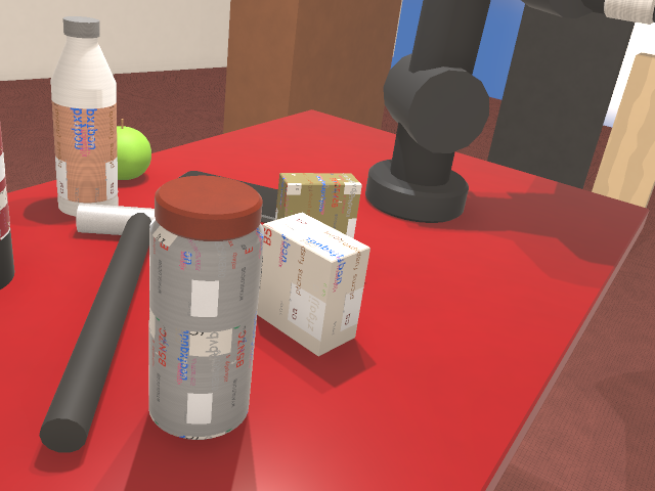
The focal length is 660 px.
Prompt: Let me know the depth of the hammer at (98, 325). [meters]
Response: Approx. 0.436 m

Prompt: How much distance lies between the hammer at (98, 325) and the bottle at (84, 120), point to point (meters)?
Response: Approx. 0.236 m

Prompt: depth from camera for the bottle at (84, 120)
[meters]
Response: Approx. 0.592 m

